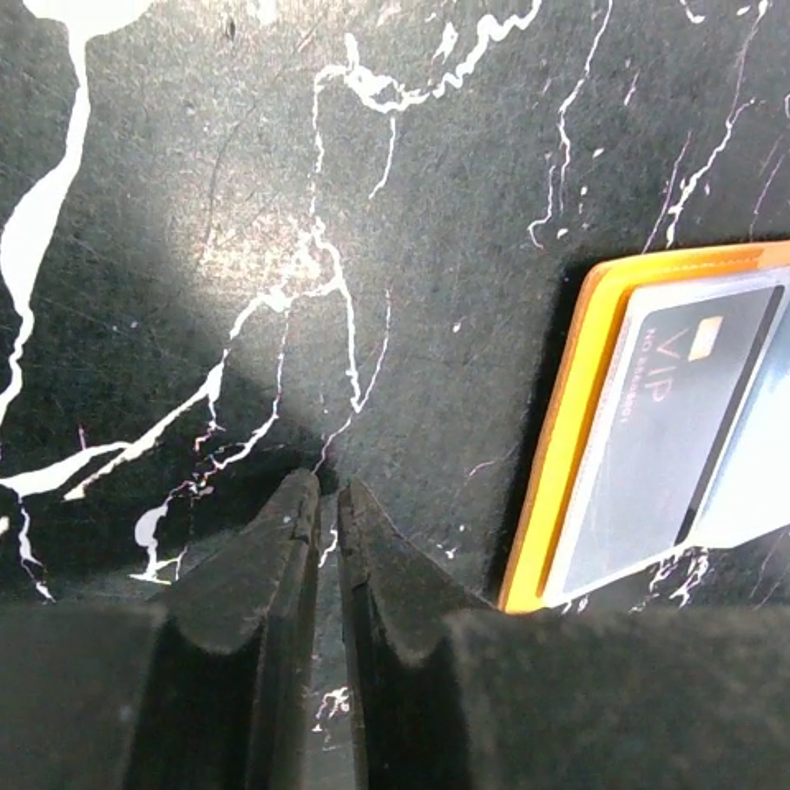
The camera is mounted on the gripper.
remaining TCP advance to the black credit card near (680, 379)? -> 3.4 cm
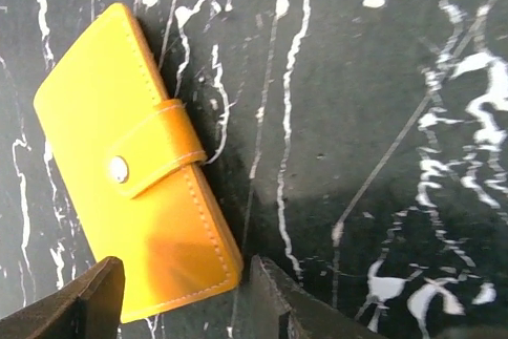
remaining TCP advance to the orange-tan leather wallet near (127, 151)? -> 3.3 cm
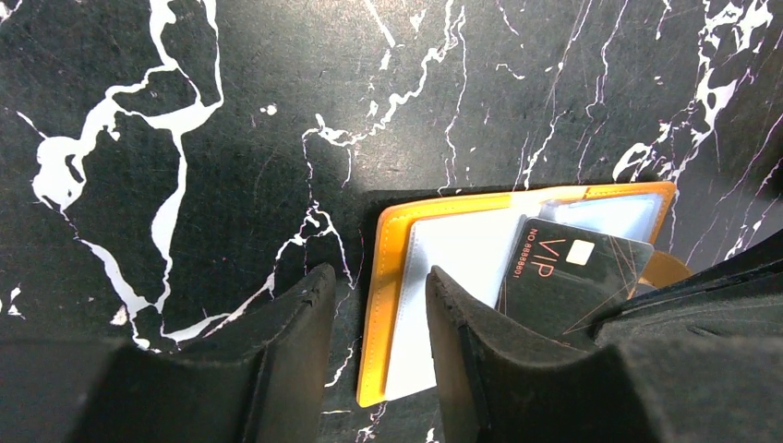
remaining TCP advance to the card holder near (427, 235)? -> 1.3 cm
